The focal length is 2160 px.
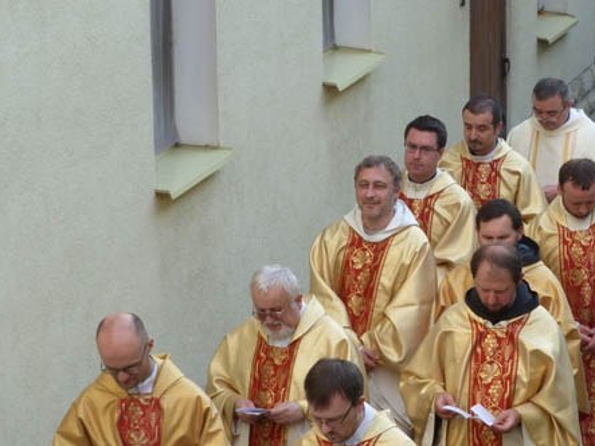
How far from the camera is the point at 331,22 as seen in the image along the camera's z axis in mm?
13512

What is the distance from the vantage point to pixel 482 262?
8.82 meters

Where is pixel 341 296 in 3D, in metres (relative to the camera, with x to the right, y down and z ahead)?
(0.21, 0.34, 10.14)

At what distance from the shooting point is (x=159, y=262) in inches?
410

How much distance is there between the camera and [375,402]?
1009 centimetres

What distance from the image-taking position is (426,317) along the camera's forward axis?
32.7 ft

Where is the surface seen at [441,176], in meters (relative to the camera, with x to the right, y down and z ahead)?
(0.74, -0.24, 11.08)

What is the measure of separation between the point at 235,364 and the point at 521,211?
10.2 ft

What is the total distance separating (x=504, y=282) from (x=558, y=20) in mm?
9419

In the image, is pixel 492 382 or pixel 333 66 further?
pixel 333 66

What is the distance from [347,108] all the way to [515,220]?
3.52m

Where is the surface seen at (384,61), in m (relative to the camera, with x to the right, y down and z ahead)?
(0.55, -1.02, 13.68)

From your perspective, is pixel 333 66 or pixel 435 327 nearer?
pixel 435 327

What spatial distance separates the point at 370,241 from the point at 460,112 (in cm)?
576

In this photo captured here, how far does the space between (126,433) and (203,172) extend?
2.98 m

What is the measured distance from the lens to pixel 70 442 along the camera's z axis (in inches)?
315

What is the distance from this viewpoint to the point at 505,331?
8.91 metres

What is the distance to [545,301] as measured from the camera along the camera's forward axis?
9807 millimetres

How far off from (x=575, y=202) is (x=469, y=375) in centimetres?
181

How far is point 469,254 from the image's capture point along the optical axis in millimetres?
10910
